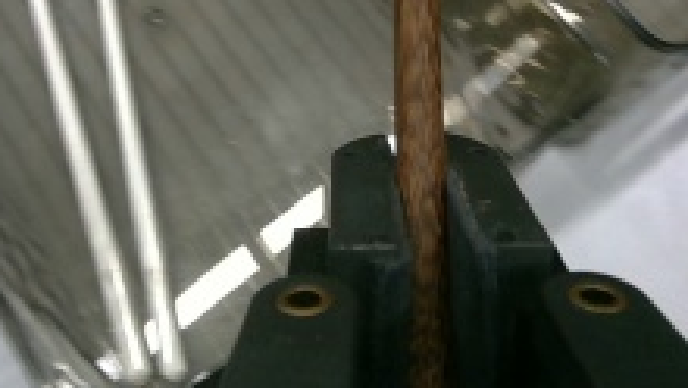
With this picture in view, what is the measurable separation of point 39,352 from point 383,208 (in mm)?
165

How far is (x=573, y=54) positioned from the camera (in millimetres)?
178

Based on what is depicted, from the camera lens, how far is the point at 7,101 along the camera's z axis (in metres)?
0.237

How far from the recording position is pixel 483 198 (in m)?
0.088

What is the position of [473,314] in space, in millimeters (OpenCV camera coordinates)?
(15, 14, 80)

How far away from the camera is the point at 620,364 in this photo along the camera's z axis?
0.061 meters

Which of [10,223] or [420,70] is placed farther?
[10,223]

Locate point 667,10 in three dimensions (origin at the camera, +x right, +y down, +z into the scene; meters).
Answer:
(0.131, -0.074, 0.268)

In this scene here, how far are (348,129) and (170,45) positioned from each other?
0.239 feet

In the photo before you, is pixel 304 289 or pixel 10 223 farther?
pixel 10 223

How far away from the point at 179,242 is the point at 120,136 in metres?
0.043

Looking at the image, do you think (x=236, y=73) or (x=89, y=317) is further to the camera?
(x=236, y=73)

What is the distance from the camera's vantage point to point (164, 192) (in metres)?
0.231

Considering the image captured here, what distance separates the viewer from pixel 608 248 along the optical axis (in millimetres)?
238

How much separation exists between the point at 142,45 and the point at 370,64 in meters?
0.084

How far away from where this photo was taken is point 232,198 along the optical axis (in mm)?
232

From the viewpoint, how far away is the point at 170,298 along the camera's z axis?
21.9 cm

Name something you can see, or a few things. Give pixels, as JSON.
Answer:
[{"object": "brown wooden chopstick", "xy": [414, 4]}]
